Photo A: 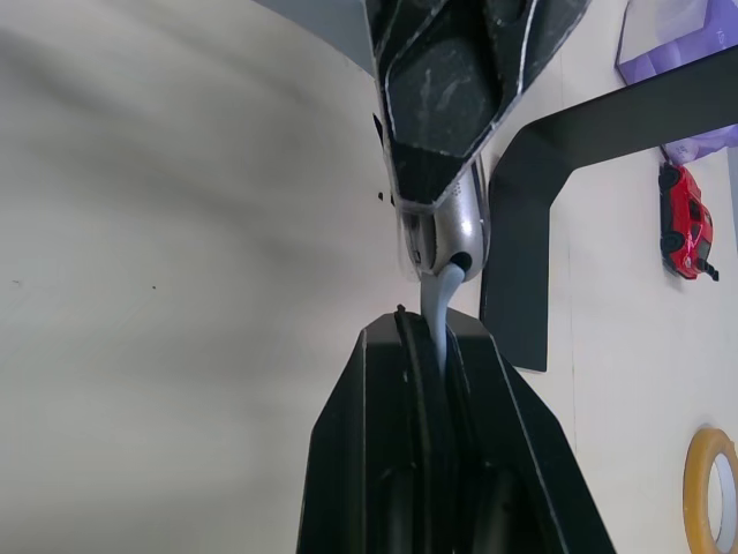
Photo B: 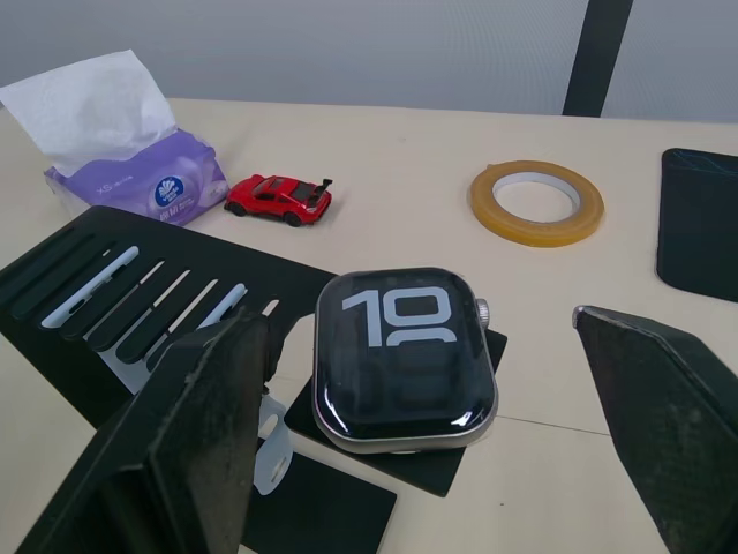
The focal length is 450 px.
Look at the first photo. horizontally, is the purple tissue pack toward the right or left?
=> Right.
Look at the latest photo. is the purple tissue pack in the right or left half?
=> Left.
